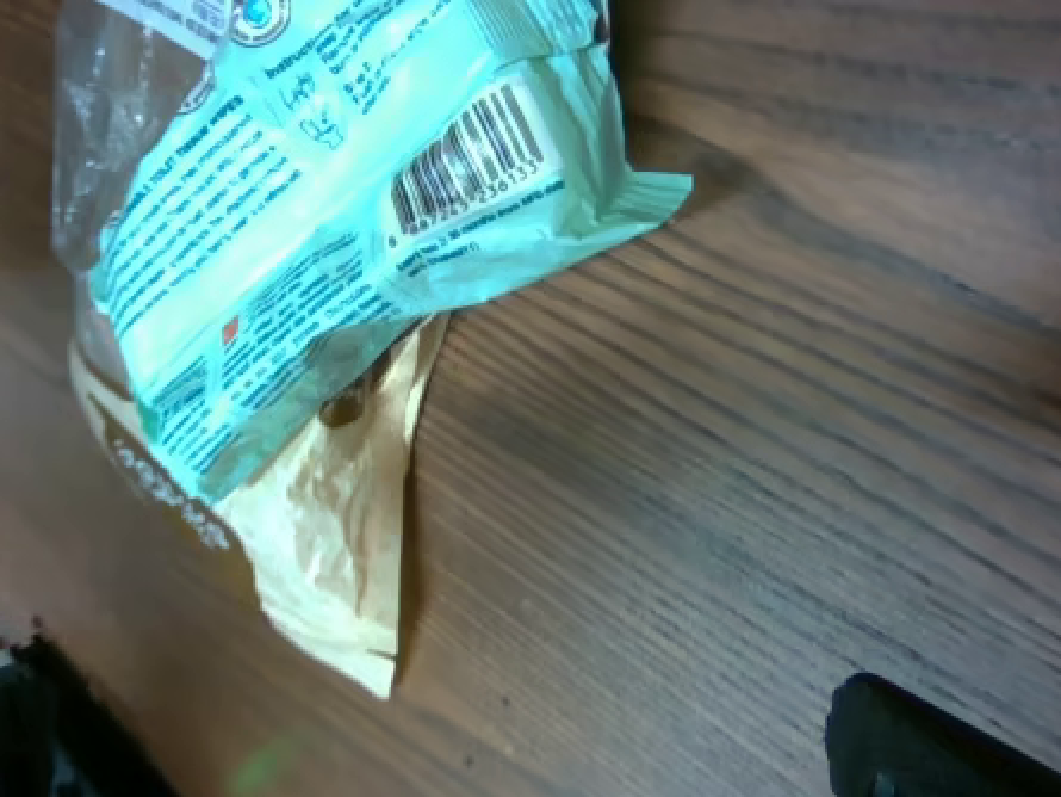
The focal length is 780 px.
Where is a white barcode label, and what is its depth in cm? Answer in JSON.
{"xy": [492, 156], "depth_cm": 11.3}
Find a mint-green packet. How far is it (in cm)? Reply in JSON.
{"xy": [389, 175], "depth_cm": 12.5}
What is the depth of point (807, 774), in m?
0.15
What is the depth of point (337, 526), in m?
0.19
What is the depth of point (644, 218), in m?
0.11
